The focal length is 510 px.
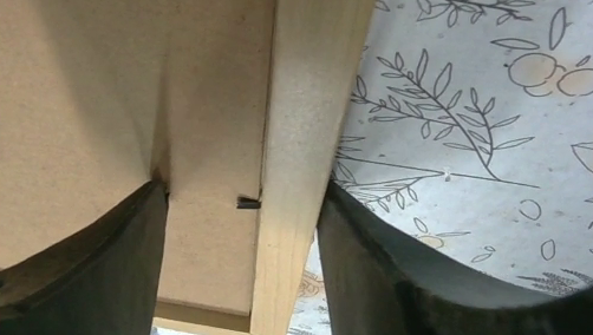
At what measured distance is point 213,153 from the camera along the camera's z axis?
13.6 cm

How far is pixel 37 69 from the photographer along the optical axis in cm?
11.8

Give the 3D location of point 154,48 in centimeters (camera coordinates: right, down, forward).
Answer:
(-3.2, -2.6, 10.9)

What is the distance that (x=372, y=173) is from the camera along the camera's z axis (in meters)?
0.143

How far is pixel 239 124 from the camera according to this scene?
0.126 meters

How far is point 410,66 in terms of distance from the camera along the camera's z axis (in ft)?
0.361

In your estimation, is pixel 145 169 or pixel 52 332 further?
pixel 145 169

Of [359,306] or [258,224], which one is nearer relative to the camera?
[359,306]

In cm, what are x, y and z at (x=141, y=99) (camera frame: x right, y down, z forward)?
(-3.9, -1.7, 12.3)

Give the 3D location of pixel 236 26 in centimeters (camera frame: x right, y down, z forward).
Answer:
(-1.2, -2.9, 10.3)

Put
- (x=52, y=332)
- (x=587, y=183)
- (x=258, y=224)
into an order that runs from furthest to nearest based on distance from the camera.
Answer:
1. (x=258, y=224)
2. (x=587, y=183)
3. (x=52, y=332)

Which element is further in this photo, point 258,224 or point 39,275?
point 258,224

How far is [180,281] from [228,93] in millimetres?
108

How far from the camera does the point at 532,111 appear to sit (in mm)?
118

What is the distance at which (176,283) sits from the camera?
0.204 metres

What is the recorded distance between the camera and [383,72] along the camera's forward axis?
11.2 cm

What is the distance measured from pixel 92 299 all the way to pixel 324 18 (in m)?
0.063

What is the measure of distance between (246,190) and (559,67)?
8.3 centimetres

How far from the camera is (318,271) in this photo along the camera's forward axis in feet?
0.649

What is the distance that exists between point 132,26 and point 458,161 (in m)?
0.086

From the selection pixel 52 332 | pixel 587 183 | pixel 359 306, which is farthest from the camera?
pixel 587 183

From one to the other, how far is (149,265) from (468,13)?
0.089 metres

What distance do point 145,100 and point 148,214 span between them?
0.091 feet
